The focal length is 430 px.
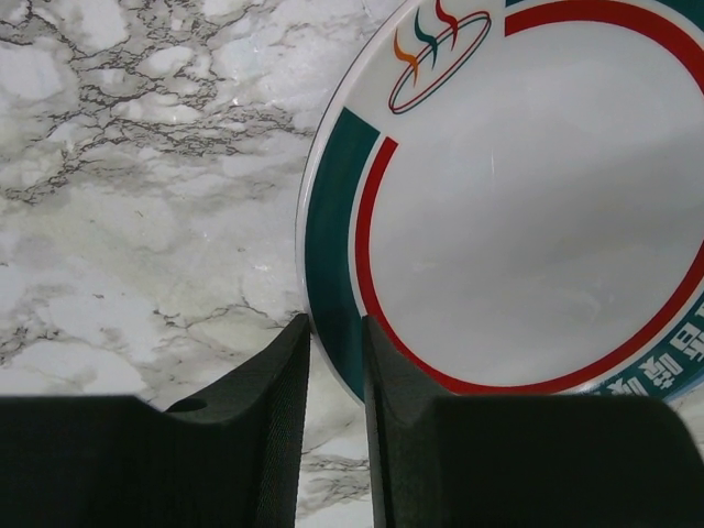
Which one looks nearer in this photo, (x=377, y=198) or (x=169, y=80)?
(x=377, y=198)

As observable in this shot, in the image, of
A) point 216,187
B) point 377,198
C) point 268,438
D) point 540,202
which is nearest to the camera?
point 268,438

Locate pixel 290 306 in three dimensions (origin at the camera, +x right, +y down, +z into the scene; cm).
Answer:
(-3.6, 2.1, 24.0)

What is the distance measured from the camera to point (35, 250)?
0.762 ft

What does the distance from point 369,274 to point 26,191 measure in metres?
0.187

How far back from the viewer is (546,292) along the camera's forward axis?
0.192m

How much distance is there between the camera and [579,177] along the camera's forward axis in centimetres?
17.2

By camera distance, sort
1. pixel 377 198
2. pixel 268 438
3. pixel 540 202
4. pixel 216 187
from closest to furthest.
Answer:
1. pixel 268 438
2. pixel 377 198
3. pixel 540 202
4. pixel 216 187

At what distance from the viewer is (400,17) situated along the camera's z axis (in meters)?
0.125

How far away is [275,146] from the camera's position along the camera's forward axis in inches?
8.10

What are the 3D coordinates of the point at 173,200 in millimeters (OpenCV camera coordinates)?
(-92, -35, 218)

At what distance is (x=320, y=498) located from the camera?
30.1 centimetres

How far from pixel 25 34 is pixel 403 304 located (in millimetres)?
205

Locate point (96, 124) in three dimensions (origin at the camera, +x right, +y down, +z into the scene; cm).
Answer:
(-12.4, -6.9, 20.5)

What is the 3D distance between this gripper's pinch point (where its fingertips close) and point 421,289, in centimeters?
4.5

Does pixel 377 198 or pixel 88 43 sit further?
pixel 88 43

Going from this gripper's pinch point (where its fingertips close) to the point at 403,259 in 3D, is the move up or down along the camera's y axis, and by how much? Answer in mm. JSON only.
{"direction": "up", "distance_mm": 23}

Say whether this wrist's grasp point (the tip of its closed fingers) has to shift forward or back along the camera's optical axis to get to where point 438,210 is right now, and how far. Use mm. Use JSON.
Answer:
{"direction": "forward", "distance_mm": 19}

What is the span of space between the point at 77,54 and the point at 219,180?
3.21 inches

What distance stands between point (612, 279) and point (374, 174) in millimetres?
121

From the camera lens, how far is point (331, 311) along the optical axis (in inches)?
6.21

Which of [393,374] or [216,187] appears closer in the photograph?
[393,374]

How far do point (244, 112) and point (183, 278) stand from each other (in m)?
0.096

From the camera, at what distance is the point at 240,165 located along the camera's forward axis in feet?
0.688

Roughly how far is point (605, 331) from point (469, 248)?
78 millimetres

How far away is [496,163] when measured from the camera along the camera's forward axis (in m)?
0.166

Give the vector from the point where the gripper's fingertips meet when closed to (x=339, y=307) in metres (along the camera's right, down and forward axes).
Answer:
(0.001, -0.005, 0.010)
